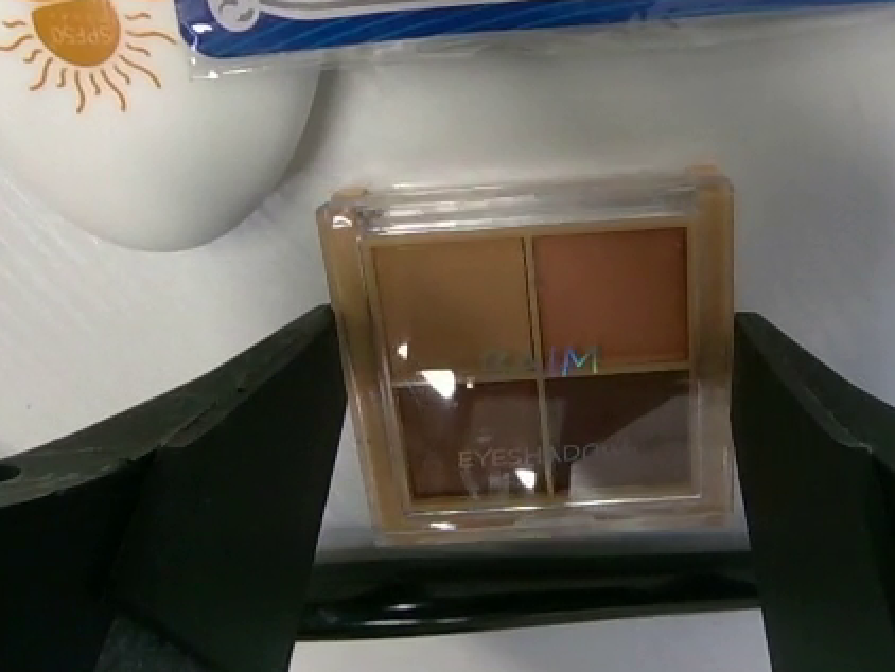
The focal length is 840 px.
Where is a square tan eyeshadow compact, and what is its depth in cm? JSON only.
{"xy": [537, 355], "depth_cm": 14.4}
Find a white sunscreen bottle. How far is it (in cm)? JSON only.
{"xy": [85, 37], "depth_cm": 11.1}
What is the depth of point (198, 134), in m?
0.120
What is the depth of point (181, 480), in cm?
8.2
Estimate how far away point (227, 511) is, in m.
0.093
